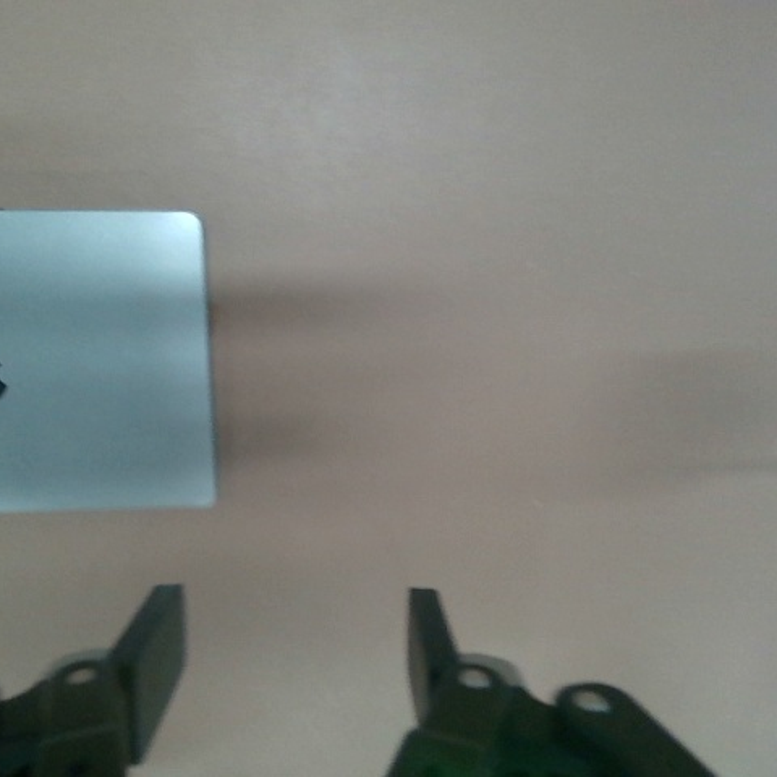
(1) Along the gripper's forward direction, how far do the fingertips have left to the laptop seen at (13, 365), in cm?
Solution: 26.9 cm
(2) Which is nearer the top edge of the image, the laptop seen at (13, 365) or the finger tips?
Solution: the laptop seen at (13, 365)
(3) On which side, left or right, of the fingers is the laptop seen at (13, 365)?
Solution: left
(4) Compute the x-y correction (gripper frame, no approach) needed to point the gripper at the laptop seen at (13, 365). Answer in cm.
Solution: 20.9 cm to the left and 4.7 cm up
